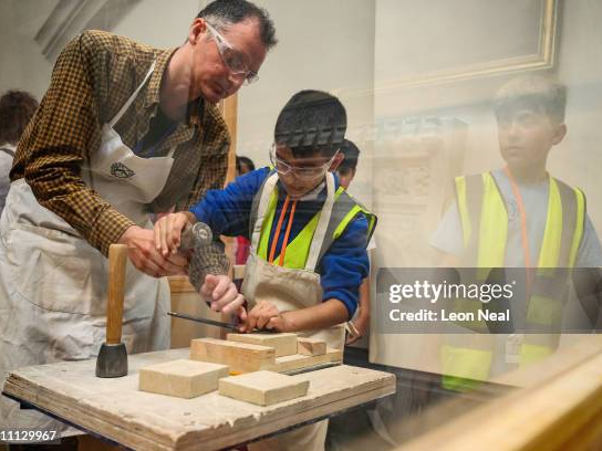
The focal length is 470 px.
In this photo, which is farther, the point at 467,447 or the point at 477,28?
the point at 477,28

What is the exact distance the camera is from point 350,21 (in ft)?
2.97

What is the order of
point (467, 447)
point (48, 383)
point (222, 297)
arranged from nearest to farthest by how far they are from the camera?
point (467, 447)
point (48, 383)
point (222, 297)

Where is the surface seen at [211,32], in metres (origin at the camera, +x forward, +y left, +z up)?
(0.80, 0.15, 0.32)

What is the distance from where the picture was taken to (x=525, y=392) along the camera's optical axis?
829 mm

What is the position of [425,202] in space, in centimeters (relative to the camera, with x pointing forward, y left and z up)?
(88, -23, 4)

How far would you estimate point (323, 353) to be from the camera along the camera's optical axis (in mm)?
827

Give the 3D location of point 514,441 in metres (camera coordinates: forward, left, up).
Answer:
(0.58, -0.27, -0.27)

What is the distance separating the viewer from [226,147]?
0.88 meters

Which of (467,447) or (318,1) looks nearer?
(467,447)

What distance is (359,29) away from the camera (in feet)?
2.95

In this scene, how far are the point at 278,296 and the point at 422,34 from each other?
566 mm

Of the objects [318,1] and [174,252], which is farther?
[318,1]

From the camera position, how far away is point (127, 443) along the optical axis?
1.87ft

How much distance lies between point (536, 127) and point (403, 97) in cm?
27

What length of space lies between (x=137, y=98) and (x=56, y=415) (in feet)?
1.59

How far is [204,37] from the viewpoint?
2.63 ft

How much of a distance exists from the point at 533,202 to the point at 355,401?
52 centimetres

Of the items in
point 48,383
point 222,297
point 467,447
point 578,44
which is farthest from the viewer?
point 578,44

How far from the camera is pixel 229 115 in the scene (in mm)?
866

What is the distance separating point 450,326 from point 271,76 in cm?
56

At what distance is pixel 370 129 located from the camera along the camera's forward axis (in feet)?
2.92

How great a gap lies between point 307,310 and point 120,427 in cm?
36
